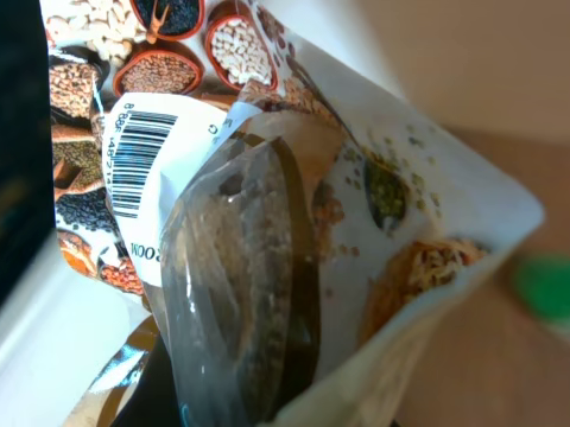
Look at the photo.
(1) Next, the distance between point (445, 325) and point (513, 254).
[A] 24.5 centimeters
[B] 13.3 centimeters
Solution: [B]
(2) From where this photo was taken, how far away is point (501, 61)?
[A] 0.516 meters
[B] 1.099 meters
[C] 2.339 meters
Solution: [A]
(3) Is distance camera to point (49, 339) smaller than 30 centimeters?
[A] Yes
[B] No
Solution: [B]
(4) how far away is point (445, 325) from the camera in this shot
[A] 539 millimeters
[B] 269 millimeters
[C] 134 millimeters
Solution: [A]
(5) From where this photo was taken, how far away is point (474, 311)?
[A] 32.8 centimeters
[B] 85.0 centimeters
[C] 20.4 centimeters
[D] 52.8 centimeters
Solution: [D]
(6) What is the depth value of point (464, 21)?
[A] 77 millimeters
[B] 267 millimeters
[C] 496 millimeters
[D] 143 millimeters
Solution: [C]
